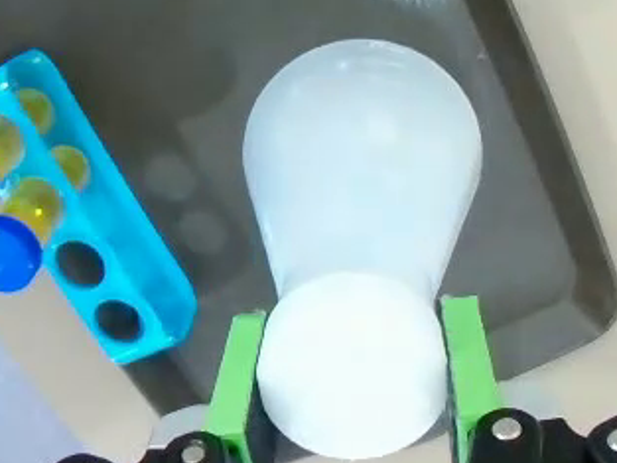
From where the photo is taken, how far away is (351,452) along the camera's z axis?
5.55 inches

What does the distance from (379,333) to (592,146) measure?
0.301 meters

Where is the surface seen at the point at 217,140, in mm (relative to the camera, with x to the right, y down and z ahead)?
(-49, -49, 385)

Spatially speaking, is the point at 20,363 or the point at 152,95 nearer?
the point at 152,95

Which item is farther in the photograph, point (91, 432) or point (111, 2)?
point (91, 432)

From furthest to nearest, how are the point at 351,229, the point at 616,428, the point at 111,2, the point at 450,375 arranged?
the point at 111,2, the point at 351,229, the point at 450,375, the point at 616,428

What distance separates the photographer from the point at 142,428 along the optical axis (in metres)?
0.480

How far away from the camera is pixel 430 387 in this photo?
0.136m

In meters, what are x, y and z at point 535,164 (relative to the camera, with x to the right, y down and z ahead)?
(0.127, -0.036, 0.387)

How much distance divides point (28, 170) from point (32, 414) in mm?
1528

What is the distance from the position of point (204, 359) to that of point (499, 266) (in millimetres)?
192

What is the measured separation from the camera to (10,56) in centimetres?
36.6

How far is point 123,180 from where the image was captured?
0.392 meters

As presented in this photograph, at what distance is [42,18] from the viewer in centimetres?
35.6

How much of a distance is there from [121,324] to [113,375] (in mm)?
93

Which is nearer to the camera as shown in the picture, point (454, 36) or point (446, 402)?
point (446, 402)

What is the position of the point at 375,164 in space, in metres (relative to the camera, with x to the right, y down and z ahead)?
(0.018, -0.018, 0.190)

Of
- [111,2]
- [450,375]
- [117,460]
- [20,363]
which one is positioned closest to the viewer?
[450,375]

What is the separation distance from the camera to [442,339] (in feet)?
0.453

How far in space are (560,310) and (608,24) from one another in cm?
17.5

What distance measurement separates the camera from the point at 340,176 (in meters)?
0.185

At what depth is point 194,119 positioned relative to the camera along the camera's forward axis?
379 mm

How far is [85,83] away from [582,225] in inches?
11.37
